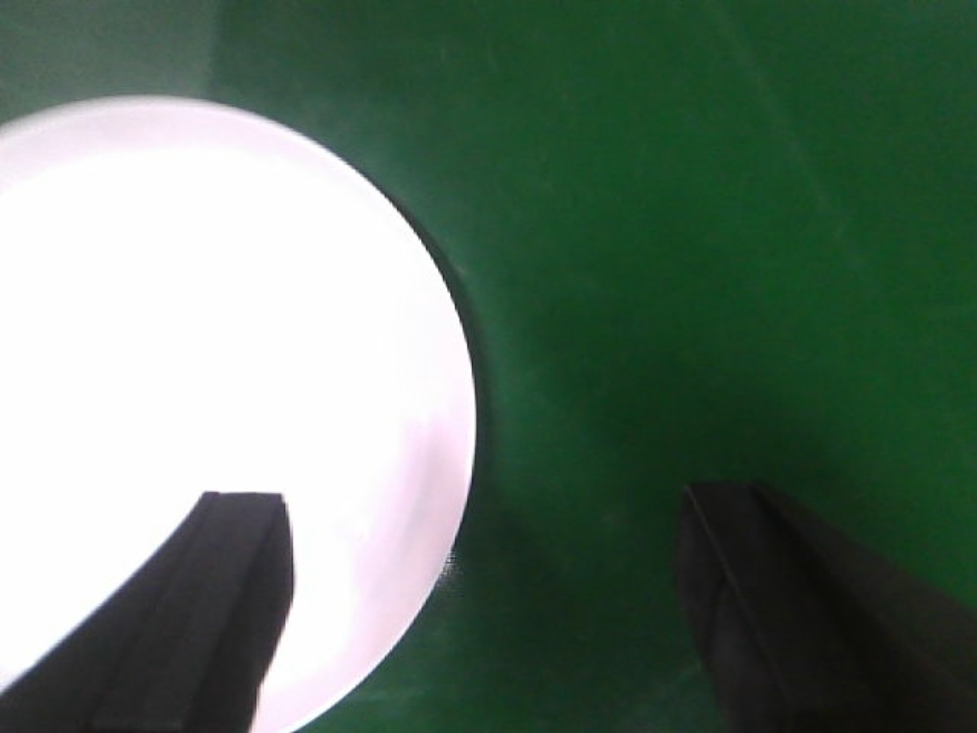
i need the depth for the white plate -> Around 22.5 centimeters.
